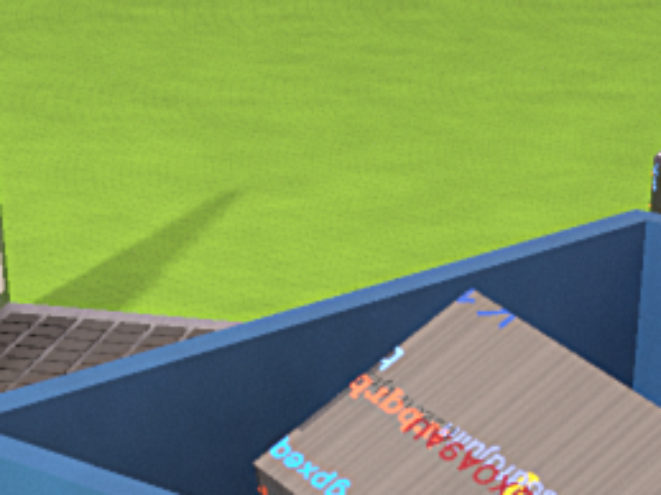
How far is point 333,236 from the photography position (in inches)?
56.74

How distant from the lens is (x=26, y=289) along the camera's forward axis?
51.19 inches

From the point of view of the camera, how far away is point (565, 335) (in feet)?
3.13

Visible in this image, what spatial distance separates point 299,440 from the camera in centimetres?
75.0

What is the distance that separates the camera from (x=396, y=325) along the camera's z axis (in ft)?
2.84

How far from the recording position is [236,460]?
2.649 ft

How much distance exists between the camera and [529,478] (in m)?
0.73
